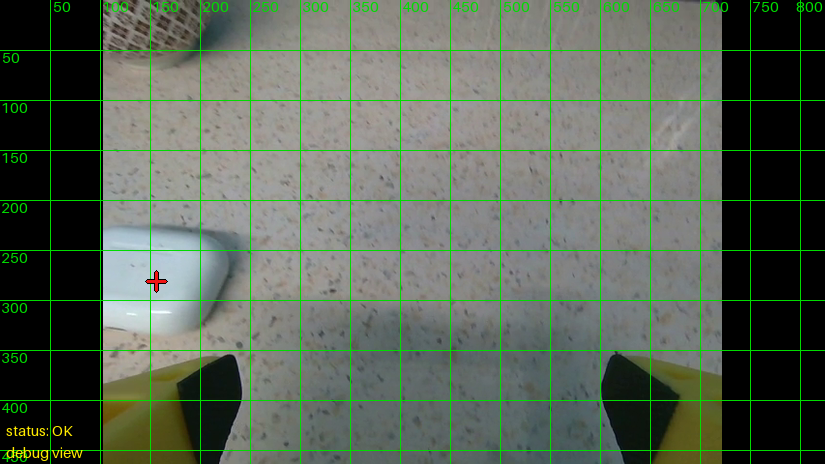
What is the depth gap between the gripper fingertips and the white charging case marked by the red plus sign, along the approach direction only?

approximately 0.054 m

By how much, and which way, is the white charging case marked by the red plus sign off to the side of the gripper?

0.101 m left

